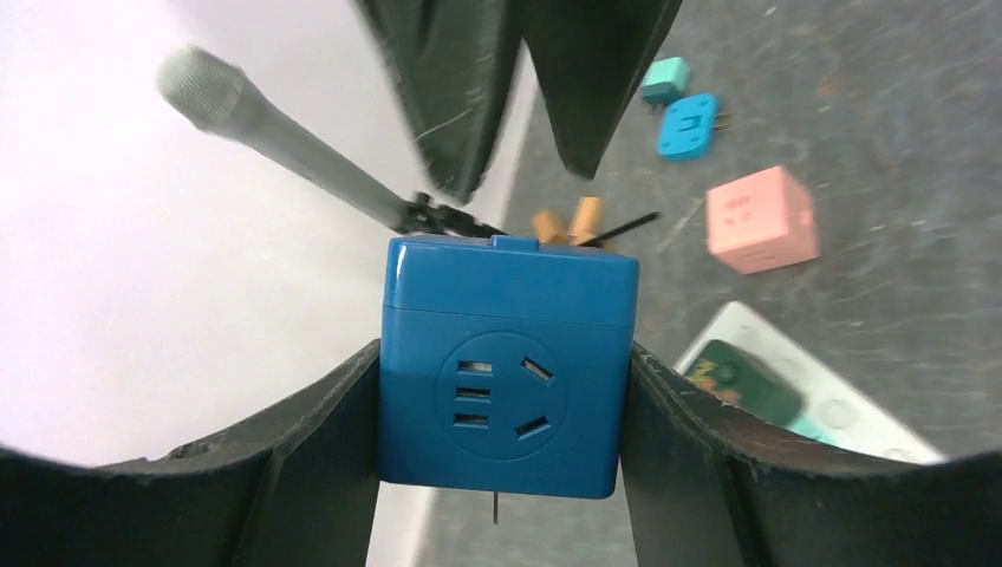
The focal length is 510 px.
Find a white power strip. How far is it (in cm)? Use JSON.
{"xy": [844, 419], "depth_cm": 32.3}
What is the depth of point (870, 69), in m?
0.41
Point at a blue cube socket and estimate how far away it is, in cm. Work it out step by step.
Location: (509, 312)
Edge pixels: (495, 490), (515, 238)
Apparent span = √((515 − 495)² + (490 − 238)²) = 253 px
True span ≈ 5.9 cm
Depth = focal length × true span ÷ apparent span = 510 × 5.9 ÷ 253 = 11.9 cm
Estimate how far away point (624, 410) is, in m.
0.12
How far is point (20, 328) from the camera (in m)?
0.47
